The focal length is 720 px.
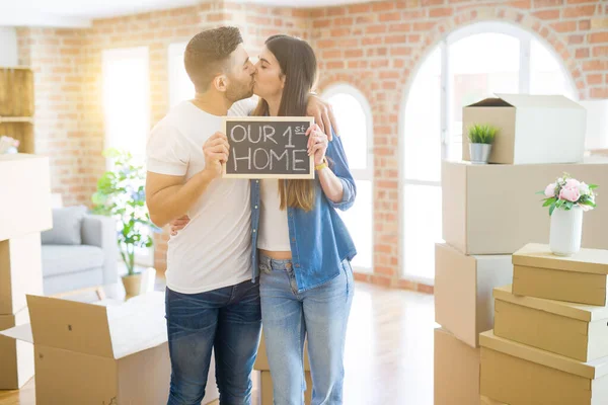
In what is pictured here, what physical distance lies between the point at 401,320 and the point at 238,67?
3256mm

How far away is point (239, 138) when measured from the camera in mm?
2102

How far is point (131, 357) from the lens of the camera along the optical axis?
2.90m

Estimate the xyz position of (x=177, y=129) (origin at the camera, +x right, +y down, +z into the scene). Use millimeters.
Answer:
(-375, -219, 2135)

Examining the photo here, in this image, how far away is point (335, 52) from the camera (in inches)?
250

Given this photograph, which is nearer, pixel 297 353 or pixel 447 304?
pixel 297 353

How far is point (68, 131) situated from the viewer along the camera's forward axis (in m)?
7.44

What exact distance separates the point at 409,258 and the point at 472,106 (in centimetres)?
314

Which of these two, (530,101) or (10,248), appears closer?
(530,101)

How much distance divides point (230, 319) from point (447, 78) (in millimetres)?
3890

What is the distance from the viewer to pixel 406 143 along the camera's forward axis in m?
5.96

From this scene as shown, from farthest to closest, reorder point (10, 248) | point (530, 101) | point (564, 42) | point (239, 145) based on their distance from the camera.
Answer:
point (564, 42) > point (10, 248) > point (530, 101) > point (239, 145)

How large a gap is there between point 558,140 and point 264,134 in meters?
1.35

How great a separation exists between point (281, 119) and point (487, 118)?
3.84ft

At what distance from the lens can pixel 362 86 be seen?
243 inches

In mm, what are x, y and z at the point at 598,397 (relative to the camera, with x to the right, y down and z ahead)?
(993, 658, 2420)

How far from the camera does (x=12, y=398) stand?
3.61 m

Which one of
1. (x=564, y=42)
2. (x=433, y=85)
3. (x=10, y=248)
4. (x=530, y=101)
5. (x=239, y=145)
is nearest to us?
(x=239, y=145)

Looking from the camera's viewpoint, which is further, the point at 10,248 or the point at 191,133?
the point at 10,248

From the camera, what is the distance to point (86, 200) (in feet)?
24.9

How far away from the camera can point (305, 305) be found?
2.14 m

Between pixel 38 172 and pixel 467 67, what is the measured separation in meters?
3.35

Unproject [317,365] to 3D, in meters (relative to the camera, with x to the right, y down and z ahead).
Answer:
(0.04, 0.50, 2.19)
